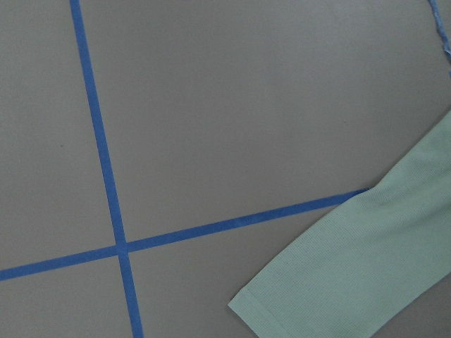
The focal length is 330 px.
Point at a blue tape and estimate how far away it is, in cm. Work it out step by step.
Pixel: (157, 241)
Opposite edges: (128, 247), (353, 196)
Span in pixels = sqrt((353 - 128)^2 + (247 - 196)^2) = 231 px
True span ≈ 23.8 cm
Distance = focal length * true span / span in pixels = 330 * 23.8 / 231 = 34.0 cm
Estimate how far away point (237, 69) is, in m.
0.355
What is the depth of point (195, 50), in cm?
35.4
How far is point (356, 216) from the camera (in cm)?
34.3
